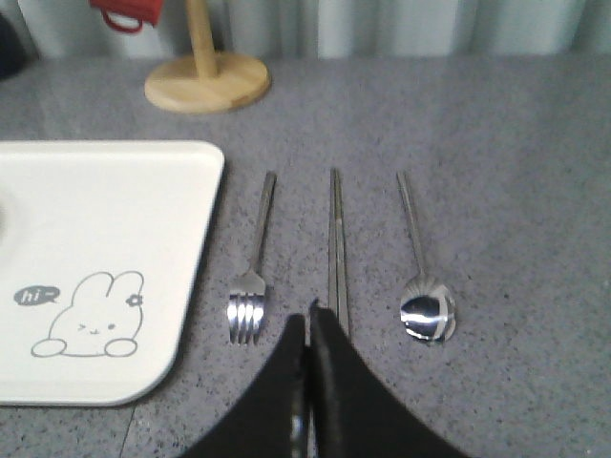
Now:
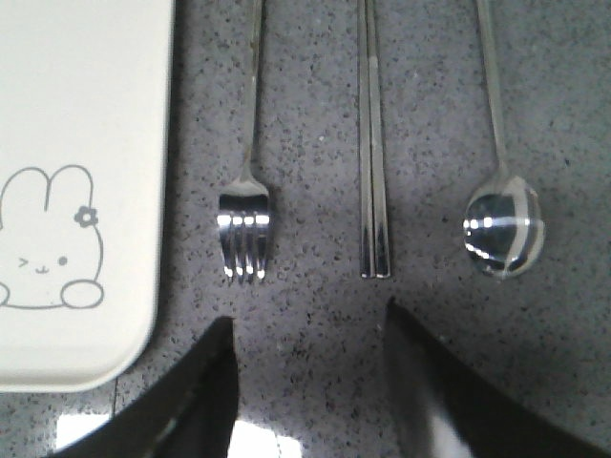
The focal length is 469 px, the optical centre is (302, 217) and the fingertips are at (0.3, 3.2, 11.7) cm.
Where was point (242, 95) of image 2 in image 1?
[253, 237]
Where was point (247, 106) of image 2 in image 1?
[256, 243]
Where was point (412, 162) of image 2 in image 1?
[365, 275]
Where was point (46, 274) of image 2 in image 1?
[97, 334]
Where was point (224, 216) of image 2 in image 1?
[233, 297]
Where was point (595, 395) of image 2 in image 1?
[508, 423]
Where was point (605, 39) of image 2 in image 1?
[486, 216]
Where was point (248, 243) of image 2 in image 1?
[248, 313]
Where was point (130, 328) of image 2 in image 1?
[152, 368]
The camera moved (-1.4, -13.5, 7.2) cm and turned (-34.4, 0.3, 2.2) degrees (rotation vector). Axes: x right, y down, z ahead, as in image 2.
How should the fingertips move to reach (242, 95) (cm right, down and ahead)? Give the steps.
Same point in image 1: (253, 237)
Lens distortion: small
Without the rotation = (253, 237) rotated by (34.4, -0.3, -2.2) degrees = (236, -73)
Parallax in y = -73 - 95 = -168 px
Pixels from centre = -73 - 217 = -290 px
Depth = (focal length * move down - pixels from centre * move ahead) / parallax = (469 * (-13.5) - (-290) * 7.2) / (-168) = (-6331.5 - (-2088)) / (-168) = -4243.5 / (-168) = 25.3 cm
Right of the camera = (x - centre x) * depth / focal length = (242 - 302) * 25.3 / 469 = -3.2 cm
Down from the camera = (y - centre y) * depth / focal length = (95 - 217) * 25.3 / 469 = -6.6 cm
From the fingertips = (right, down, depth) - fingertips = (-3.2, -6.6, 25.3) - (0.3, 3.2, 11.7) = (-3.5, -9.8, 13.6) cm
Between the fingers? no
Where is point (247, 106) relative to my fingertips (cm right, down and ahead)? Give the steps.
Same point in image 1: (256, 243)
Lens distortion: small
Without the rotation = (256, 243) rotated by (34.4, -0.3, -2.2) degrees = (241, -65)
Parallax in y = -65 - 106 = -171 px
Pixels from centre = -65 - 217 = -282 px
Depth = (focal length * move down - pixels from centre * move ahead) / parallax = (469 * (-13.5) - (-282) * 7.2) / (-171) = (-6331.5 - (-2030.4)) / (-171) = -4301.1 / (-171) = 25.2 cm
Right of the camera = (x - centre x) * depth / focal length = (247 - 302) * 25.2 / 469 = -3.0 cm
Down from the camera = (y - centre y) * depth / focal length = (106 - 217) * 25.2 / 469 = -6.0 cm
From the fingertips = (right, down, depth) - fingertips = (-3.0, -6.0, 25.2) - (0.3, 3.2, 11.7) = (-3.3, -9.2, 13.5) cm
Between the fingers? no
